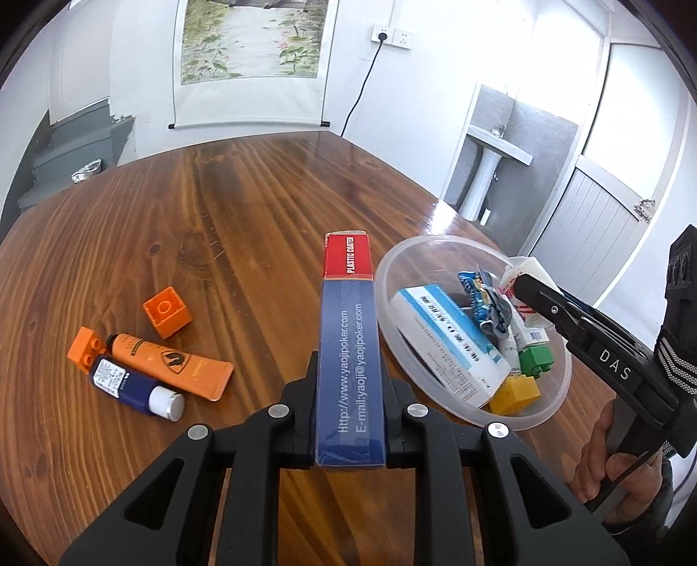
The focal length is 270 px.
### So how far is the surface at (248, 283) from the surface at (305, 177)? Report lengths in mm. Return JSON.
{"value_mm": 261}

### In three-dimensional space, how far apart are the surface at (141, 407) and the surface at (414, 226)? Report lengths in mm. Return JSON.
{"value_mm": 375}

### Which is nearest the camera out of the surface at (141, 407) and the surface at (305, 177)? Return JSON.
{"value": "surface at (141, 407)"}

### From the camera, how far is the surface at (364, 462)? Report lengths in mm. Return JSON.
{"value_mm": 61}

